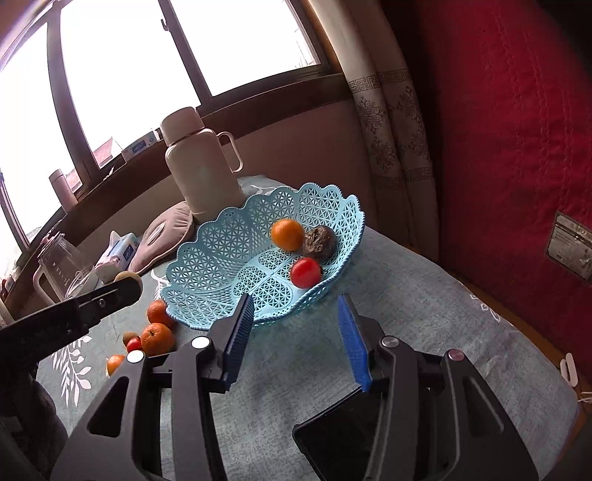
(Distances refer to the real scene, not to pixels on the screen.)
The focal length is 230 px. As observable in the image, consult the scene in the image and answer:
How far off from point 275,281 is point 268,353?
84mm

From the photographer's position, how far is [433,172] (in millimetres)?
786

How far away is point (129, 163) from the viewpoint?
1.770ft

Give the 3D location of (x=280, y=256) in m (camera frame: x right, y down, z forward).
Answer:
(-0.015, 0.016, 0.273)

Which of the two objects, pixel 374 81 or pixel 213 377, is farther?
pixel 374 81

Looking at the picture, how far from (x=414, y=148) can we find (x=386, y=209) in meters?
0.309

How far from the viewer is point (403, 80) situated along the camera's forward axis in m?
0.604

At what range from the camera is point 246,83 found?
2.242ft

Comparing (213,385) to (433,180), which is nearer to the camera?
(213,385)

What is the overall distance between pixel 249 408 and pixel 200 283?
15.5 cm

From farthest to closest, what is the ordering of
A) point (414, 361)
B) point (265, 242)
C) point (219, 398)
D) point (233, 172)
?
point (233, 172)
point (265, 242)
point (219, 398)
point (414, 361)

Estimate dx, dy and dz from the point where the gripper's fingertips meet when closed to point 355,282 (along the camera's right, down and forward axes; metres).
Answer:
(0.054, -0.001, 0.067)

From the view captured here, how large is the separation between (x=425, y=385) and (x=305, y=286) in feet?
0.478

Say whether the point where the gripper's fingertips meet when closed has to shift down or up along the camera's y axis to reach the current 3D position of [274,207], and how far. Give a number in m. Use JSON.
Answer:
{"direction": "up", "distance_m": 0.086}

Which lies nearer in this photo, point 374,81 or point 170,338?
point 170,338

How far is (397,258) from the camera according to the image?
20.0 centimetres

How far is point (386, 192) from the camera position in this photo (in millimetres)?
893

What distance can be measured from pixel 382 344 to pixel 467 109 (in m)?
0.908

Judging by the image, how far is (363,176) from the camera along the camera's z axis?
3.033 ft

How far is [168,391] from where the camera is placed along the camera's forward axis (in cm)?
16.1

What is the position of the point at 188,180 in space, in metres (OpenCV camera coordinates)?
(-0.211, -0.127, 0.410)

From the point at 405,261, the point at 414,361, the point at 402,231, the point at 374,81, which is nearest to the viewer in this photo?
the point at 414,361

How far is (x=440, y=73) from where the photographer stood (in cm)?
53.8

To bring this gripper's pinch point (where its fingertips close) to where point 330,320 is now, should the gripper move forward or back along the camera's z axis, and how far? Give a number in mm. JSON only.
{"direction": "forward", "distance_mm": 46}

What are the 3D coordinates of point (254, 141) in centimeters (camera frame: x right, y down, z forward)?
(-12.8, -33.9, 69.5)

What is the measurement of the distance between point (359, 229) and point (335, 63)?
0.925 metres

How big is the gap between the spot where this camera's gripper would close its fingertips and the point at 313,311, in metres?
0.069
